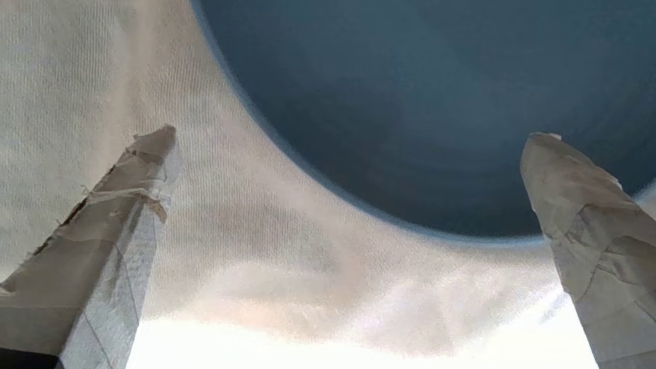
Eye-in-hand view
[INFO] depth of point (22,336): 74 millimeters
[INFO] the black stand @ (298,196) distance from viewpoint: not visible
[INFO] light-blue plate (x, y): (467,52)
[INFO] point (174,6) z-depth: 164 millimeters
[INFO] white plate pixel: white plate not found
